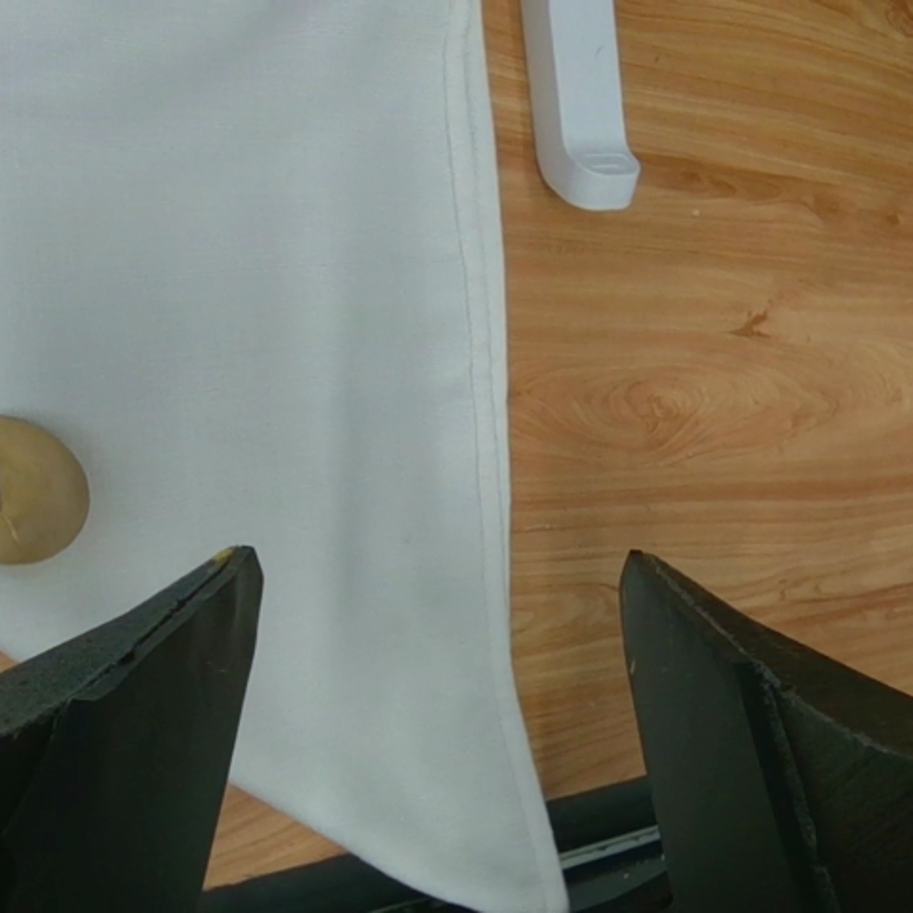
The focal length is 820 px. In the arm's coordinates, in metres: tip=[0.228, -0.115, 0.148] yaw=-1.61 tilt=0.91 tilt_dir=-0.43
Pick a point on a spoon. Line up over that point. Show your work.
Spoon: pixel (0, 474)
Going straight down, the gripper lands at: (251, 491)
Gap right in the image ~ -0.075 m
Gap up in the image ~ 0.008 m
Image right, in the arm's axes = (cos(yaw), sin(yaw)) = (cos(-1.61), sin(-1.61)) = (-0.039, -0.999)
Image up, in the arm's axes = (-sin(yaw), cos(yaw)) = (0.999, -0.039)
Move = gap right * image right + gap up * image up = -0.075 * (-0.039, -0.999) + 0.008 * (0.999, -0.039) = (0.011, 0.075) m
New position = tip + move = (0.228, -0.115) + (0.011, 0.075) = (0.239, -0.040) m
Distance to move = sqrt(0.011**2 + 0.075**2) = 0.076 m
Already lined up (within 0.02 m)? 0.076 >= 0.02, so no
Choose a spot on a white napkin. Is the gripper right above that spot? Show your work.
White napkin: pixel (113, 217)
Going straight down, the gripper lands at: (251, 491)
Gap right in the image ~ -0.044 m
Gap up in the image ~ 0.085 m
Image right, in the arm's axes = (cos(yaw), sin(yaw)) = (cos(-1.61), sin(-1.61)) = (-0.039, -0.999)
Image up, in the arm's axes = (-sin(yaw), cos(yaw)) = (0.999, -0.039)
Move = gap right * image right + gap up * image up = -0.044 * (-0.039, -0.999) + 0.085 * (0.999, -0.039) = (0.087, 0.041) m
New position = tip + move = (0.228, -0.115) + (0.087, 0.041) = (0.315, -0.074) m
Distance to move = sqrt(0.087**2 + 0.041**2) = 0.096 m
Lined up (within 0.02 m)? 0.096 >= 0.02, so no
